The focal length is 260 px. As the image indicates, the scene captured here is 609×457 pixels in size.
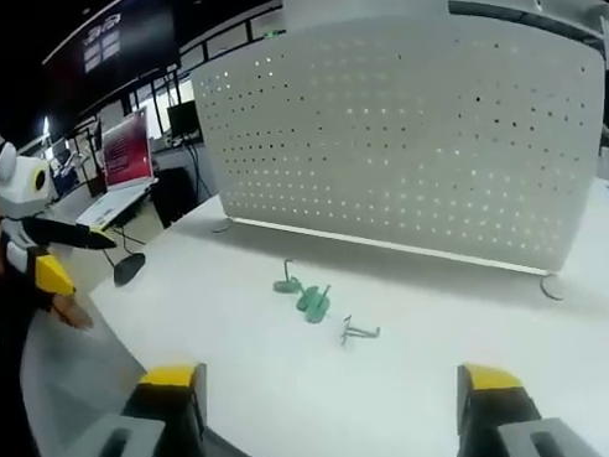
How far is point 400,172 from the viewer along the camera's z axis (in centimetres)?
36.1

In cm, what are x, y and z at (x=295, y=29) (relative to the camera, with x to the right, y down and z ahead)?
(-16.0, -223.3, 230.8)

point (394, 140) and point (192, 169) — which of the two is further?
point (192, 169)

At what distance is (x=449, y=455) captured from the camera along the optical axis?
0.474ft

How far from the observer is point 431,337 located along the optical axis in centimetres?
27.1

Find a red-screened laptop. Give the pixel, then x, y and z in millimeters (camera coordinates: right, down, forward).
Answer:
(126, 151), at (-619, -273, 728)

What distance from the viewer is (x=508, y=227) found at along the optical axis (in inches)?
11.94

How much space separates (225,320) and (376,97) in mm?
382

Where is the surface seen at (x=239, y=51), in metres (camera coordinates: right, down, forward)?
(-0.121, -0.314, 0.378)

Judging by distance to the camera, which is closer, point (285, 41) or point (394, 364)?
point (394, 364)

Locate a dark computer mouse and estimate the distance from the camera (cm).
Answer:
[129,268], 50.6 cm

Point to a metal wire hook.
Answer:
[358,333]

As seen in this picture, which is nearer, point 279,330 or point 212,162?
point 279,330

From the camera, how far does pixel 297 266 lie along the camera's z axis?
0.439 meters

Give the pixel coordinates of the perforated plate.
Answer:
(411,126)

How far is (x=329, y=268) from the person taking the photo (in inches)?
16.60

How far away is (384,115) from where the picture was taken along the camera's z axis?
32.9cm

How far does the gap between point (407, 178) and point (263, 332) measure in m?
0.298

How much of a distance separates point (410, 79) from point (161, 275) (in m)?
0.558

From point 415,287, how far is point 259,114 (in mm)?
385

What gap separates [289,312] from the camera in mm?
353
